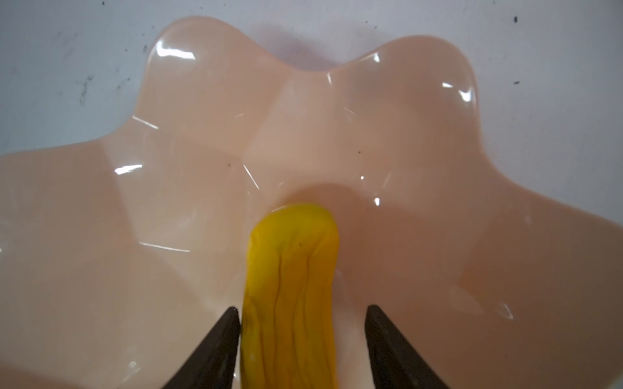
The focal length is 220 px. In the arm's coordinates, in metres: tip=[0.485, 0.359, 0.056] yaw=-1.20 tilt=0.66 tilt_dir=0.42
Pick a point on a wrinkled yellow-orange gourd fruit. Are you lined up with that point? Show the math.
Wrinkled yellow-orange gourd fruit: pixel (293, 263)
Spot straight below the gripper: (297, 318)
Offset right in the image ≈ -0.001 m
Offset up in the image ≈ 0.023 m
Image right, in the arm's axes = (cos(yaw), sin(yaw)) = (cos(-1.20), sin(-1.20)) = (0.362, -0.932)
Image up, in the arm's axes = (-sin(yaw), cos(yaw)) = (0.932, 0.362)
Move = offset right × image right + offset up × image up = -0.001 × (0.362, -0.932) + 0.023 × (0.932, 0.362) = (0.021, 0.009) m
Target = tip + move = (0.485, 0.359) + (0.021, 0.009) = (0.506, 0.368) m
Distance to move = √(0.021² + 0.009²) = 0.023 m
Lined up (within 0.02 m)? 0.023 ≥ 0.02, so no
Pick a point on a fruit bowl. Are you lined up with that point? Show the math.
Fruit bowl: pixel (202, 117)
Spot straight below the gripper: (297, 318)
Offset right in the image ≈ -0.042 m
Offset up in the image ≈ 0.084 m
Image right, in the arm's axes = (cos(yaw), sin(yaw)) = (cos(-1.20), sin(-1.20)) = (0.362, -0.932)
Image up, in the arm's axes = (-sin(yaw), cos(yaw)) = (0.932, 0.362)
Move = offset right × image right + offset up × image up = -0.042 × (0.362, -0.932) + 0.084 × (0.932, 0.362) = (0.063, 0.070) m
Target = tip + move = (0.485, 0.359) + (0.063, 0.070) = (0.548, 0.429) m
Distance to move = √(0.063² + 0.070²) = 0.094 m
Lined up (within 0.02 m)? 0.094 ≥ 0.02, so no
